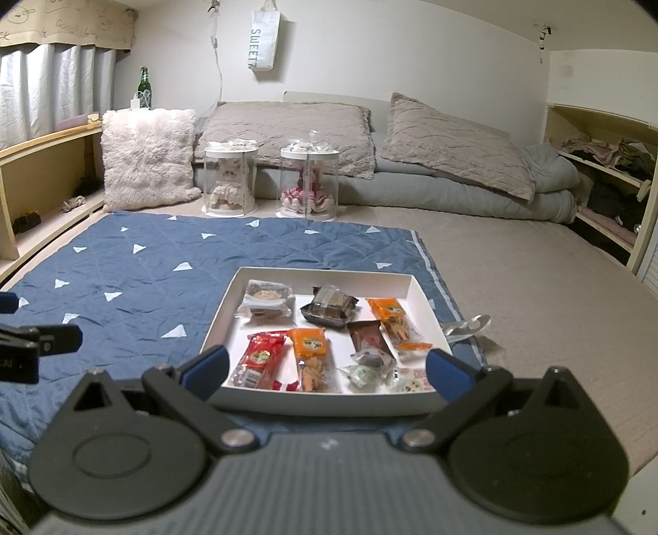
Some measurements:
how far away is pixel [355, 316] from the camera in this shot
508 mm

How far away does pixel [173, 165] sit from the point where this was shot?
904 mm

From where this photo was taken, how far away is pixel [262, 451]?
53 mm

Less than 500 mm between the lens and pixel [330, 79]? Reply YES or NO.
NO

